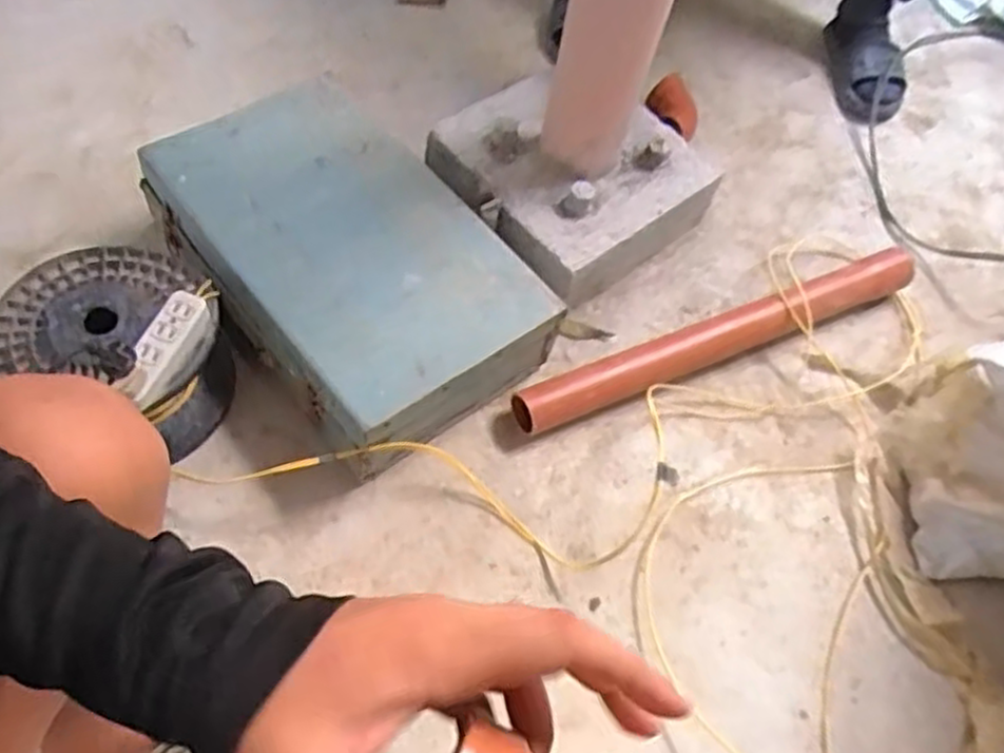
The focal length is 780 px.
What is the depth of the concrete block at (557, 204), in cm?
111.8
